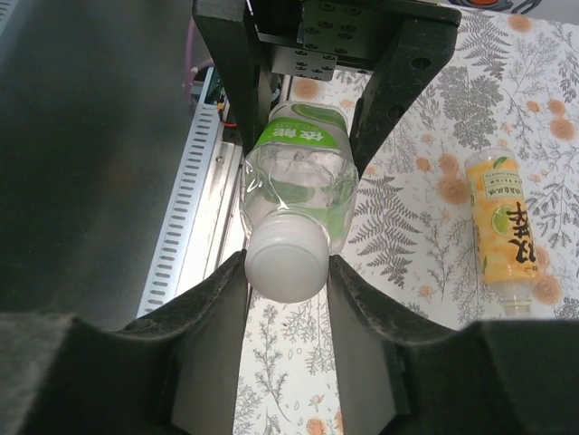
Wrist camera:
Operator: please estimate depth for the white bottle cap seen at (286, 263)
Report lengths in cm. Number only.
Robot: 12.8
